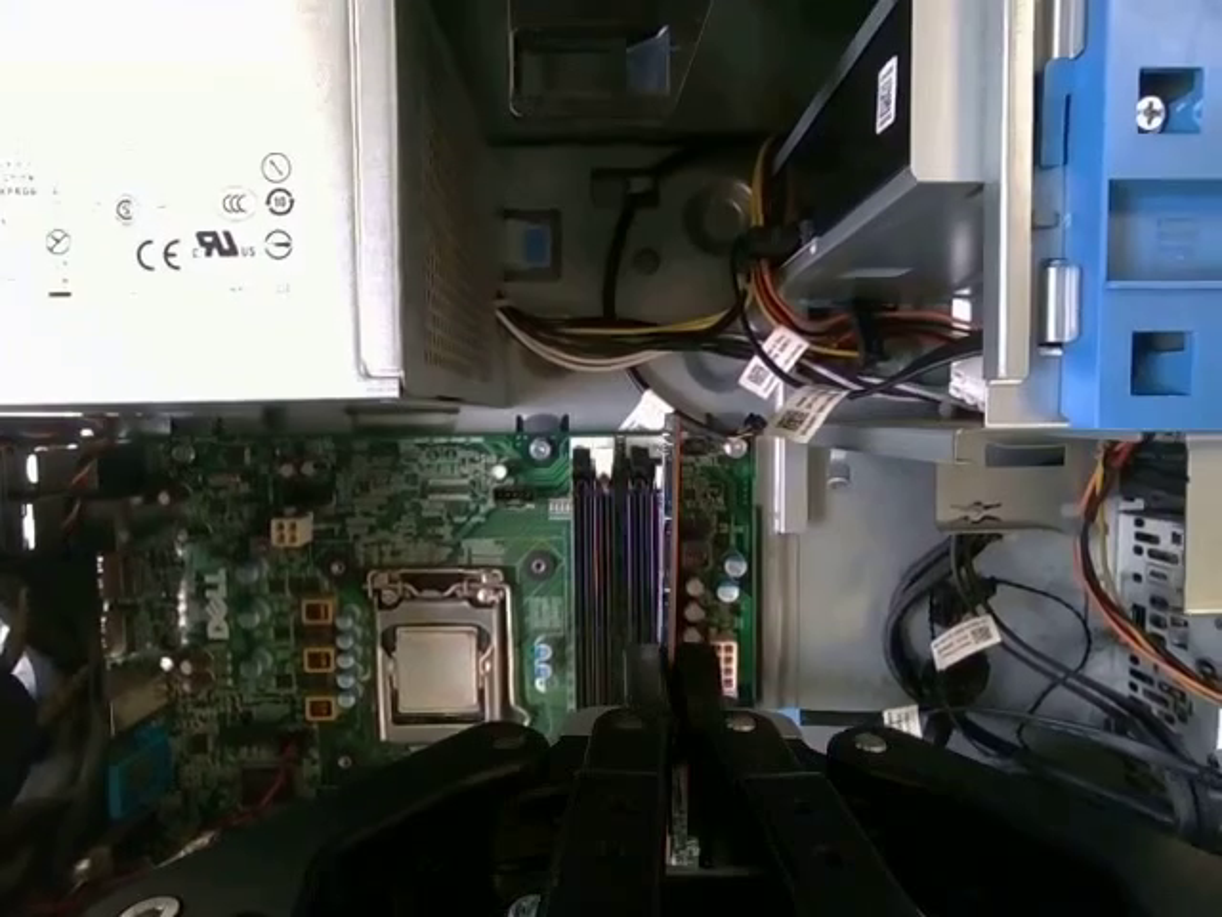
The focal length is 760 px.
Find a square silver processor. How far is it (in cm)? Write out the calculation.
Location: (434, 658)
Endpoints: (437, 627), (437, 713)
Apparent size = 713 - 627 = 86 px
True size: about 3.3 cm
Distance from the camera = focal length * true size / apparent size = 760 * 3.3 / 86 = 29.2 cm
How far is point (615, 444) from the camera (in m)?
0.277
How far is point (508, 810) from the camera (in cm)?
10.5
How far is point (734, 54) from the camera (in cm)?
19.2
